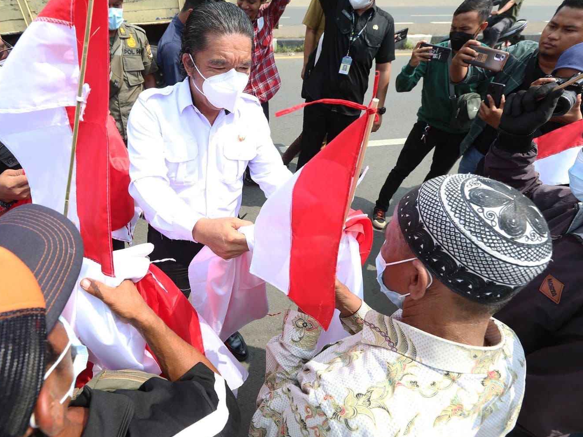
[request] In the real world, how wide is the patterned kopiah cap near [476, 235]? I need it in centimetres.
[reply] 20.1
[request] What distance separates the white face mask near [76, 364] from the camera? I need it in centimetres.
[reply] 54.3
